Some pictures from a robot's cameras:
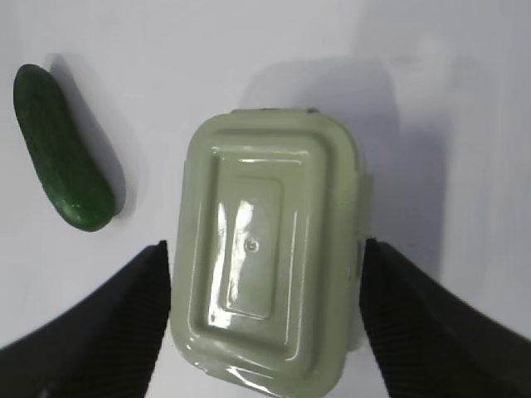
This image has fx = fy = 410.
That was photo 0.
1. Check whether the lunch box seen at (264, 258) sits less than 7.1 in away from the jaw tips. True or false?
true
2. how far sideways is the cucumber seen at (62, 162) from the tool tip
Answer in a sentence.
The off-center distance of the cucumber seen at (62, 162) from the gripper centerline is 5.8 in to the left.
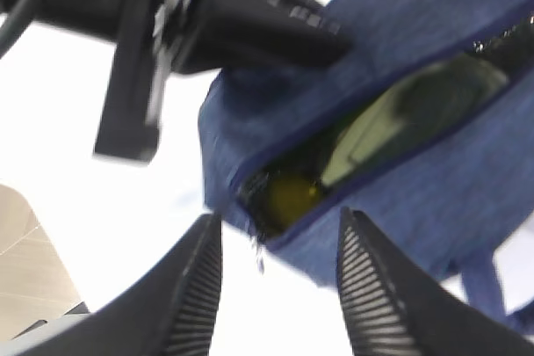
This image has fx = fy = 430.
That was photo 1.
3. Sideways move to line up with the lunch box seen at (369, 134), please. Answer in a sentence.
The side-to-side move that centers the gripper on the lunch box seen at (369, 134) is 1.6 in to the right.
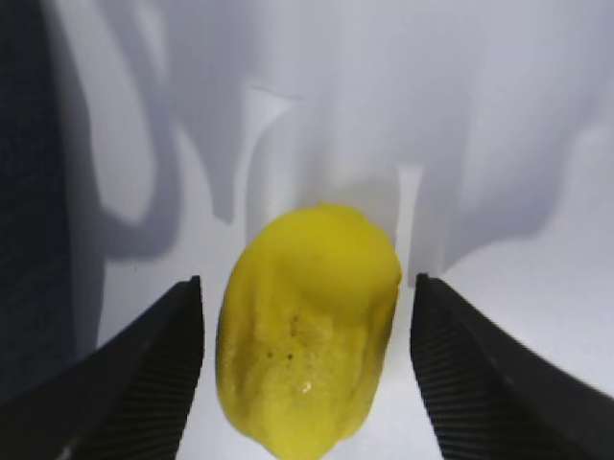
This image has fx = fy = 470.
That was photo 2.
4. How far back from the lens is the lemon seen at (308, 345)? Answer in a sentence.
The estimated depth of the lemon seen at (308, 345) from the camera is 4.0 in.
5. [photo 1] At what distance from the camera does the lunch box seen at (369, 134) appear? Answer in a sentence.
The scene depth at the lunch box seen at (369, 134) is 7.3 in.
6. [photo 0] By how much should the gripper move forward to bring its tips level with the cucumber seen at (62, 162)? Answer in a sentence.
Along the tool axis, the cucumber seen at (62, 162) sits beyond the tool tip by 7.6 in.
